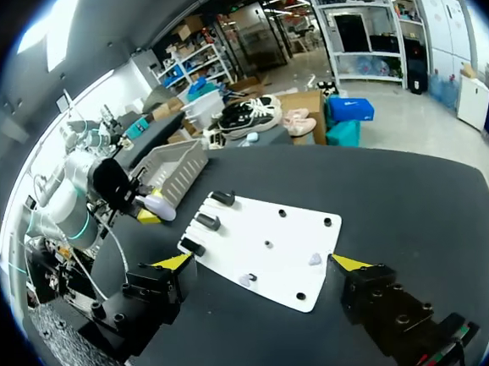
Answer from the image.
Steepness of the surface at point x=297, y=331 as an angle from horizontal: 0°
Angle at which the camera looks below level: 39°
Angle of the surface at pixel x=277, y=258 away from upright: 90°
